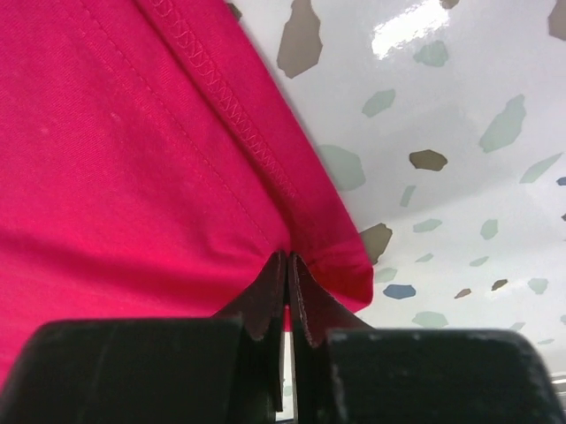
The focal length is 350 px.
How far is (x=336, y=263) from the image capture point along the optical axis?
15.6cm

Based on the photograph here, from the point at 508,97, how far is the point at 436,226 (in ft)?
0.182

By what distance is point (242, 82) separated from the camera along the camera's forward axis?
109mm

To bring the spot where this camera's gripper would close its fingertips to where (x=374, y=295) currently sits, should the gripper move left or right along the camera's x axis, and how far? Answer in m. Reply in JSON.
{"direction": "right", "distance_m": 0.044}

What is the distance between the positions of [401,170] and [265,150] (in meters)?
0.050

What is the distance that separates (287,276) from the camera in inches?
4.50

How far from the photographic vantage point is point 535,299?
17.1 centimetres

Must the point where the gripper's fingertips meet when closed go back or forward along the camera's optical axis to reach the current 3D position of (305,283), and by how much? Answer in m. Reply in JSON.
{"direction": "back", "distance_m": 0.046}

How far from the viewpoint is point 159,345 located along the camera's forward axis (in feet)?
0.105

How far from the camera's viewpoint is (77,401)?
29 mm

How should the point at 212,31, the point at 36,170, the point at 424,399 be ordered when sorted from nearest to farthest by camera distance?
the point at 424,399 → the point at 212,31 → the point at 36,170

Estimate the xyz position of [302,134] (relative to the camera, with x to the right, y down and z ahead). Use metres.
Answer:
(0.004, -0.028, 0.120)

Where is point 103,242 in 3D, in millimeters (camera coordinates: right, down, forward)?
(-86, 12, 159)

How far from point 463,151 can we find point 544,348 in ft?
0.497

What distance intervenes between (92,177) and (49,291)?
8.5 centimetres

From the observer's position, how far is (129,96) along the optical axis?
4.47 inches

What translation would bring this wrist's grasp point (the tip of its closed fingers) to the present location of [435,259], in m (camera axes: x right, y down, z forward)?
(0.067, 0.001, 0.008)

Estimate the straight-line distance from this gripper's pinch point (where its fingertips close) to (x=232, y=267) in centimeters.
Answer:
2.9

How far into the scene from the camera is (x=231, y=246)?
153 mm

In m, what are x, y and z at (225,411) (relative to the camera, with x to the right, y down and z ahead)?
(-0.006, 0.017, 0.030)

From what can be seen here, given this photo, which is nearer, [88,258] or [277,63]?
[277,63]

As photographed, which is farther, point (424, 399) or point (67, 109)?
point (67, 109)

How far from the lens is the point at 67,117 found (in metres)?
0.121

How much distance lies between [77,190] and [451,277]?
0.170 metres

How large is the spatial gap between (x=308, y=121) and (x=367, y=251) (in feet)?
0.222

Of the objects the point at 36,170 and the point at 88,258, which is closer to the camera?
the point at 36,170

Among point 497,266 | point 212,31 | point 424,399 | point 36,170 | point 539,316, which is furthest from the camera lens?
point 539,316
